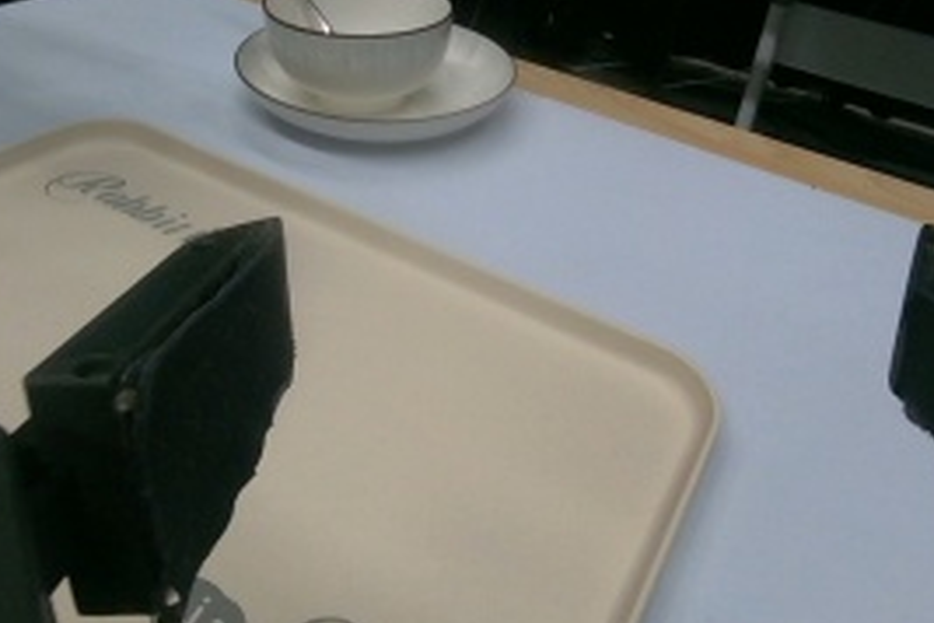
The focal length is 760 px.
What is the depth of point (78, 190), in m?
0.387
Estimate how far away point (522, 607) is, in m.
0.233
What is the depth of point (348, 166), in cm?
44.3
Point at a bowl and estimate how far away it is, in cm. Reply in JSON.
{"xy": [365, 64], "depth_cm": 43.5}
